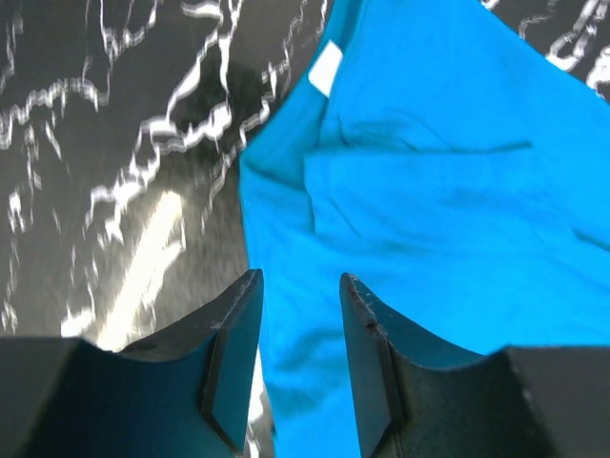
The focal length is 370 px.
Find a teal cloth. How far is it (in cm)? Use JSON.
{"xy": [445, 178], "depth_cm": 26.0}
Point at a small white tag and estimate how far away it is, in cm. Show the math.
Position in the image: (322, 72)
Endpoints: (317, 89), (333, 43)
Span in the image = √((333 − 317)² + (89 − 43)²) = 49 px
Actual span ≈ 3.0 cm
Distance from the camera = focal length × actual span / span in the image = 370 × 3.0 / 49 = 22.7 cm
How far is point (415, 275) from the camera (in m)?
0.268
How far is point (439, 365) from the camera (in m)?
0.062
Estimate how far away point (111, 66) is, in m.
0.216
